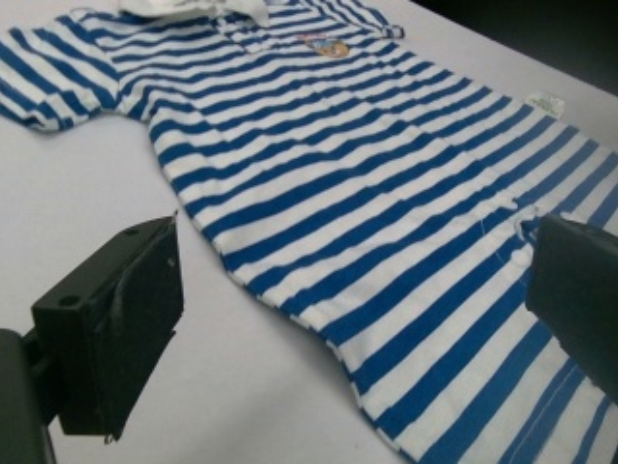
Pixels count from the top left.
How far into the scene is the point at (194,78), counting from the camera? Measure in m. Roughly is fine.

around 0.29 m

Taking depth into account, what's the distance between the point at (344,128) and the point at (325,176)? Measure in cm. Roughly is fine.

around 6 cm

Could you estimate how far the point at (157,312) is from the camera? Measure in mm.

around 82 mm

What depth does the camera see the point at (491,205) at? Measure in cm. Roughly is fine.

around 24 cm

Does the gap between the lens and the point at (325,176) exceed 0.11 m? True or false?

true

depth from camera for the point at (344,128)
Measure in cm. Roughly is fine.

around 28 cm

